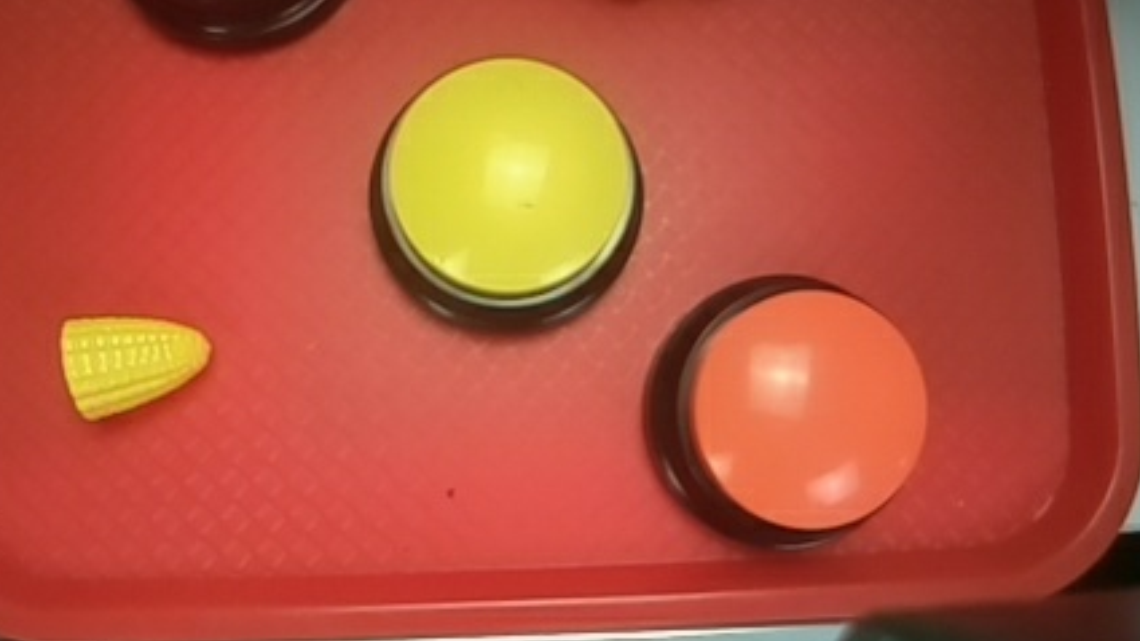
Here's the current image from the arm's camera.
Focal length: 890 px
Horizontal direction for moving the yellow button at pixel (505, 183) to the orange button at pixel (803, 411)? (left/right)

right

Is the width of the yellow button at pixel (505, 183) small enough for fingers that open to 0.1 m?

yes

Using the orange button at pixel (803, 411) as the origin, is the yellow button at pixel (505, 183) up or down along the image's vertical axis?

up

